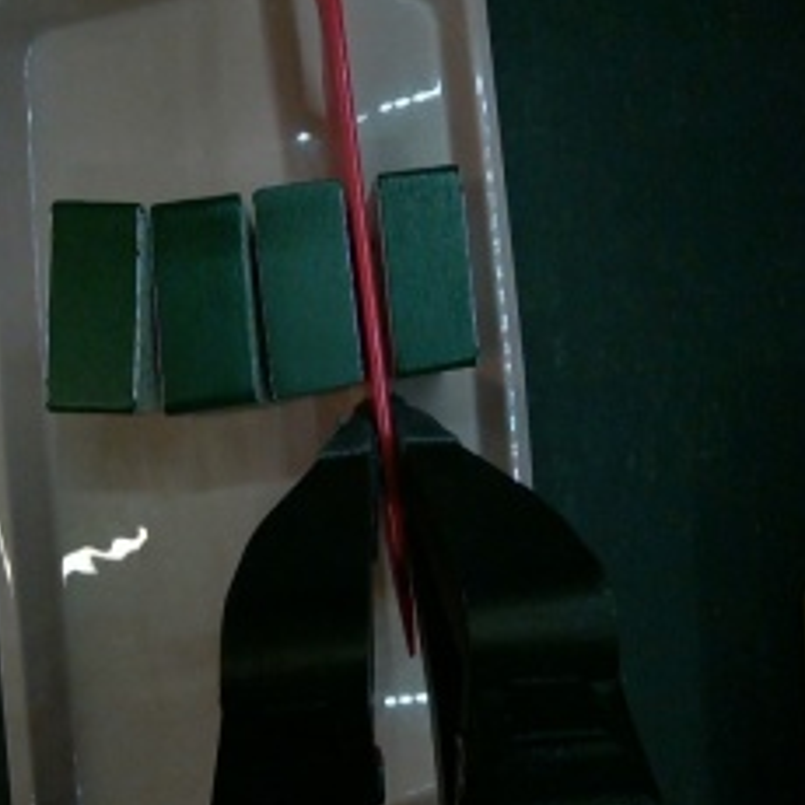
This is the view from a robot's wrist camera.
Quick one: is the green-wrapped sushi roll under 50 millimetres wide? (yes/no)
Yes
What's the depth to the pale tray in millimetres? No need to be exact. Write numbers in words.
One hundred fifty-two millimetres
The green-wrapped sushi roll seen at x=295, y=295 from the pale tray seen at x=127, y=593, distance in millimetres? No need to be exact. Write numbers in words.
Eighty-two millimetres
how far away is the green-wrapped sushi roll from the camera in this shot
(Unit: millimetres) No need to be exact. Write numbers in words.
One hundred twenty-four millimetres
